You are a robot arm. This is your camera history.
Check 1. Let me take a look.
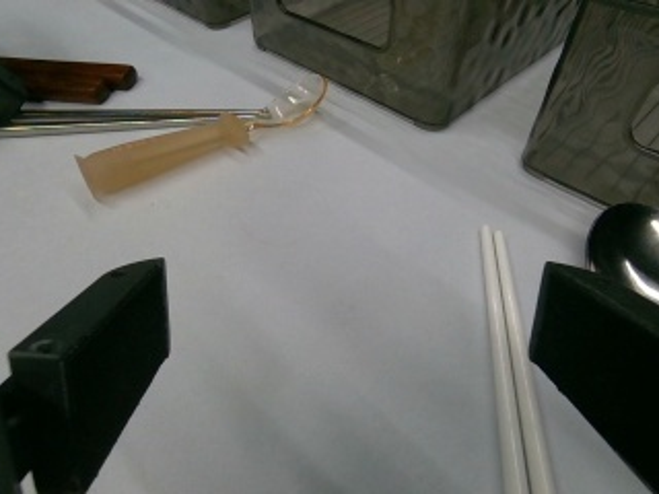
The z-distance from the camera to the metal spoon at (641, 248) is 16.3 cm.
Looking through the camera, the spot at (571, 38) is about 16.9 cm away.
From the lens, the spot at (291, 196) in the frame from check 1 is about 20.1 cm away.
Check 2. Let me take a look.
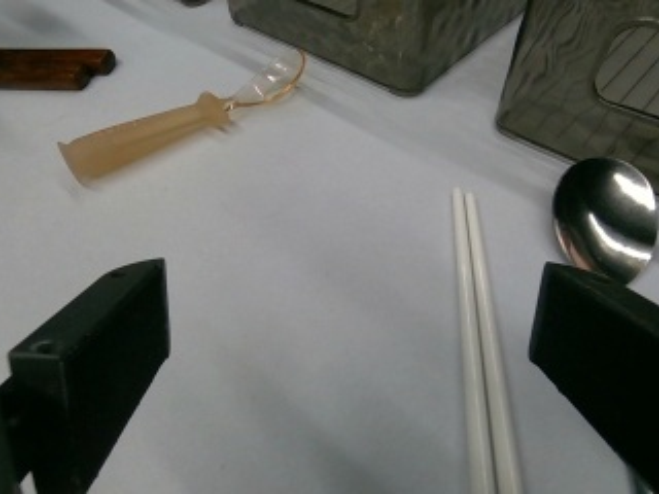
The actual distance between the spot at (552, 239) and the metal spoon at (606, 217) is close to 1.9 cm.
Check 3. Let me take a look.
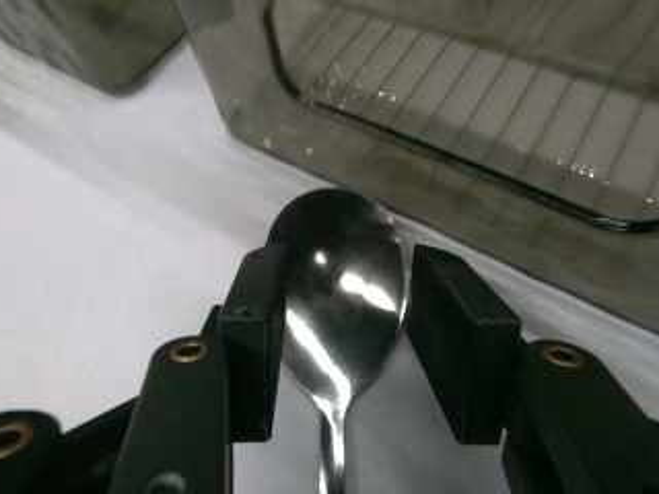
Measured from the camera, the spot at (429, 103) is 8.7 cm away.
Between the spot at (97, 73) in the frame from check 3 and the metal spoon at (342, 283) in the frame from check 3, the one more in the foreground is the metal spoon at (342, 283) in the frame from check 3.
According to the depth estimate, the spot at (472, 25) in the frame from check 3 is 6.9 cm from the camera.
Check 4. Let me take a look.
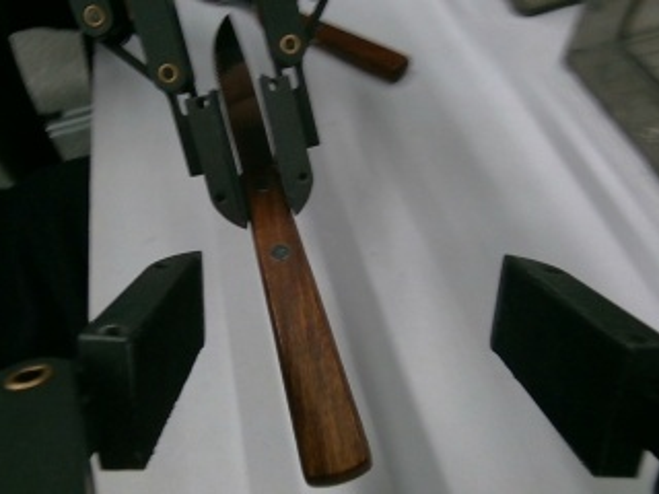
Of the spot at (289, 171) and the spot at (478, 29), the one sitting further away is the spot at (478, 29).
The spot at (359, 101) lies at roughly 24.5 cm from the camera.
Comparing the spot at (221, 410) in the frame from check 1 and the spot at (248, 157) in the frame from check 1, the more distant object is the spot at (248, 157) in the frame from check 1.
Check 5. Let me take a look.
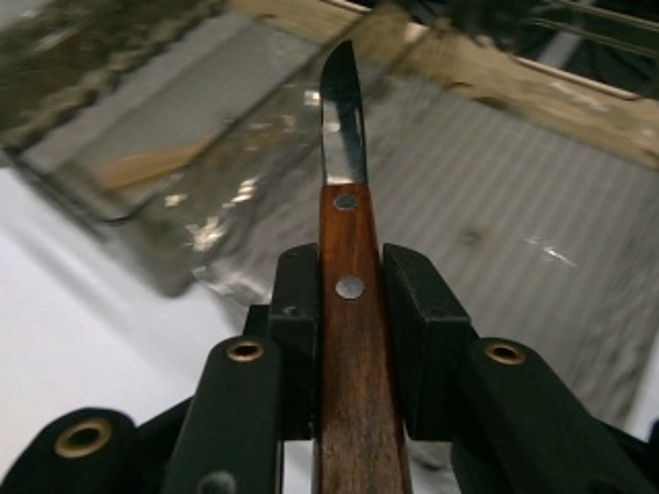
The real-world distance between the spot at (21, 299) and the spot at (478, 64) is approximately 34.0 cm.
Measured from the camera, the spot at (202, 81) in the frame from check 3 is 15.9 cm away.
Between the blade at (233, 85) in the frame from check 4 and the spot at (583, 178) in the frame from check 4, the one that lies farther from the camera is the spot at (583, 178) in the frame from check 4.
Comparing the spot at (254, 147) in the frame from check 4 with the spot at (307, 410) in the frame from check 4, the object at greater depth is the spot at (254, 147) in the frame from check 4.
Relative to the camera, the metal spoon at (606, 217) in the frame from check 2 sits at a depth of 16.5 cm.
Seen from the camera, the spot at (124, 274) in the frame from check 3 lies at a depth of 12.7 cm.
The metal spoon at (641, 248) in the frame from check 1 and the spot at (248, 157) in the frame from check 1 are 16.6 cm apart.
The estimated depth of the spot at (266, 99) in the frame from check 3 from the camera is 11.8 cm.
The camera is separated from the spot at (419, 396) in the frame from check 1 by 14.2 cm.
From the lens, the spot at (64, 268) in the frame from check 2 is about 17.7 cm away.
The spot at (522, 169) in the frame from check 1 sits 21.3 cm from the camera.
